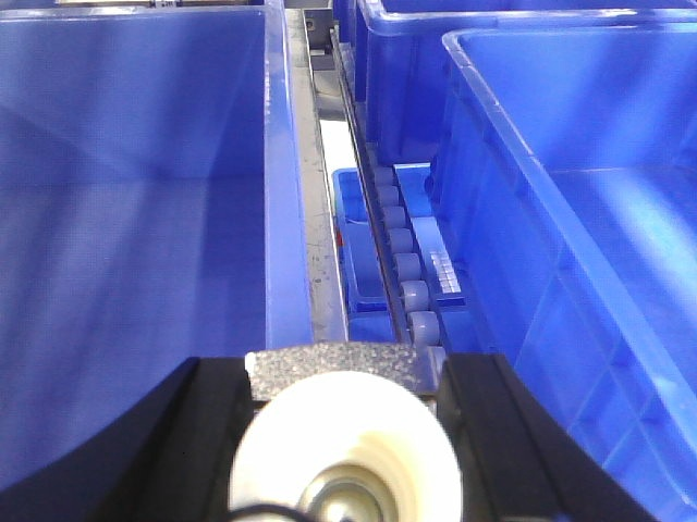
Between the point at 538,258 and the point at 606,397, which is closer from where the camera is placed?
the point at 606,397

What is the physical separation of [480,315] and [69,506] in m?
0.416

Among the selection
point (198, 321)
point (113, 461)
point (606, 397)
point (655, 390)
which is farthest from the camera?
point (198, 321)

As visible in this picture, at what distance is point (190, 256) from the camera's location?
47.8cm

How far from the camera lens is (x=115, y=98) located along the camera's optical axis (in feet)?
1.596

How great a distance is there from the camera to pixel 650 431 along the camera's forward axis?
229mm

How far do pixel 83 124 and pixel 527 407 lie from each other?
0.507 m

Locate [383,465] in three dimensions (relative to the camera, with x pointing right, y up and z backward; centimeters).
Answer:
(0.8, -4.0, -9.4)

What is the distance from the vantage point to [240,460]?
0.089 meters

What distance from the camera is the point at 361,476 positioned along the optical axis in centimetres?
9.4

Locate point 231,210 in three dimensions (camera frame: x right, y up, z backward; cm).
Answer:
(-10.2, 2.6, -52.5)

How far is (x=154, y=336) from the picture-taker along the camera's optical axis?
0.414 metres

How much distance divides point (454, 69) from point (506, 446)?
0.401 m

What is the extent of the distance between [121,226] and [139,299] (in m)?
0.095

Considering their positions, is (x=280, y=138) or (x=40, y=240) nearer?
(x=280, y=138)

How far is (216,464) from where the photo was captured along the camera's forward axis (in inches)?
3.25

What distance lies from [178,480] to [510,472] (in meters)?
0.048

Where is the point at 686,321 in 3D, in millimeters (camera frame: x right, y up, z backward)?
(293, -71, -453)

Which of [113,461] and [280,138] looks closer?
[113,461]

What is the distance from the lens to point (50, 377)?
38.7 cm

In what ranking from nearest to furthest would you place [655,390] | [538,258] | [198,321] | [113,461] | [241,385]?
[113,461]
[241,385]
[655,390]
[538,258]
[198,321]

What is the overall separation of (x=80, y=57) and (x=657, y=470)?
1.609 ft

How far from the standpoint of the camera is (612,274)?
0.270m
